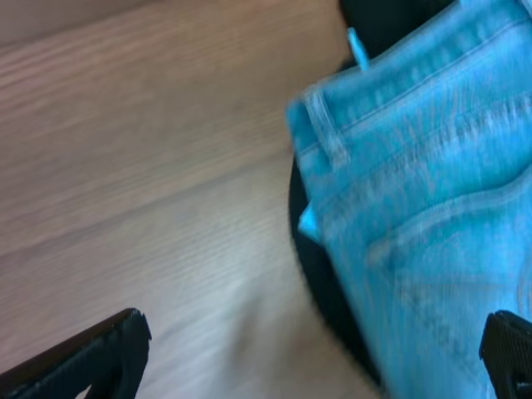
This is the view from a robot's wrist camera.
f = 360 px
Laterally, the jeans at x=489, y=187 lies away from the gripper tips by 10 cm right.
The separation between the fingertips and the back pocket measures 16 cm.
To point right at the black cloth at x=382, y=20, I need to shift 5 cm right and 8 cm up.
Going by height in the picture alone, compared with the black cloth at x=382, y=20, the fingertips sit lower.
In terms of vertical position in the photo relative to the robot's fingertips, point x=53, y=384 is further down.
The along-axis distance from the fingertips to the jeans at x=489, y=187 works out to 12 cm.
